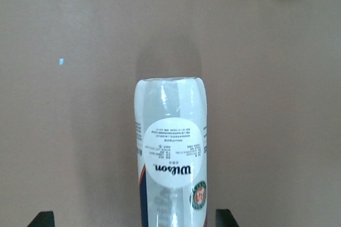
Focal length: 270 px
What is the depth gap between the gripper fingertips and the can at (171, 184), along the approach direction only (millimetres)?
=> Estimated 101 mm.
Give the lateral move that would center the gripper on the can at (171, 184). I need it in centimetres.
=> Just about 2.9 cm to the right.
